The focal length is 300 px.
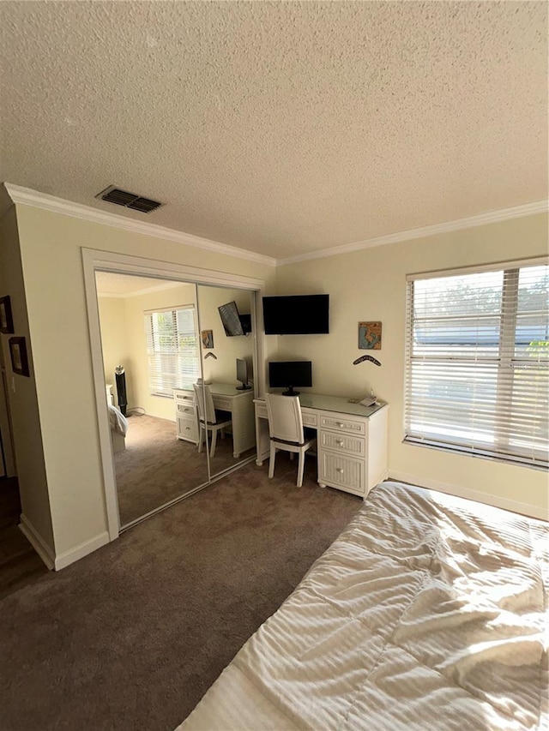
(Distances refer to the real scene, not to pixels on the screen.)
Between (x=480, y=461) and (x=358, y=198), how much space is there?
2.47 metres

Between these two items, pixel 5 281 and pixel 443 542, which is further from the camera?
pixel 5 281

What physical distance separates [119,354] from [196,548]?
5.50 feet

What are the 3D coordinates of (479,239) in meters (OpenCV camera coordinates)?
(1.76, -1.08, 2.56)

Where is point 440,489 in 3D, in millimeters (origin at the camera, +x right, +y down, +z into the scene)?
(1598, 1198, 2873)

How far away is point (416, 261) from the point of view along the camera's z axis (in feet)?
9.48

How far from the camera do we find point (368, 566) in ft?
3.93

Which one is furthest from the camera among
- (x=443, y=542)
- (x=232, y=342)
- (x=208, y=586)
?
(x=232, y=342)

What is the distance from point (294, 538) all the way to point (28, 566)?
6.31 ft

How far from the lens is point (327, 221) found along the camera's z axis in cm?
259

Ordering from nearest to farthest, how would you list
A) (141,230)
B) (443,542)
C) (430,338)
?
(443,542) < (141,230) < (430,338)

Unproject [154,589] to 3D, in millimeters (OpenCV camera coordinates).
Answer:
(-768, 1437, 1915)

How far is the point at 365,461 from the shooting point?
2807 mm

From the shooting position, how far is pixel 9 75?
106 centimetres

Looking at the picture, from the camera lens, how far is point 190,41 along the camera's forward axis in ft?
3.16

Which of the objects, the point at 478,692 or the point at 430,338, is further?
the point at 430,338

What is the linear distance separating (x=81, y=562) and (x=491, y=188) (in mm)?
3908

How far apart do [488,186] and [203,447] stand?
325cm

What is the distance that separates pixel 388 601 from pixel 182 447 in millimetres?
2440

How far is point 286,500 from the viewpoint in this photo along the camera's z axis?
9.46 feet

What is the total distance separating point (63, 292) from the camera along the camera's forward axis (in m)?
2.06

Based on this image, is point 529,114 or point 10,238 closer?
point 529,114

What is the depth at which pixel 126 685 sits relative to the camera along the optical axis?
1.39 metres
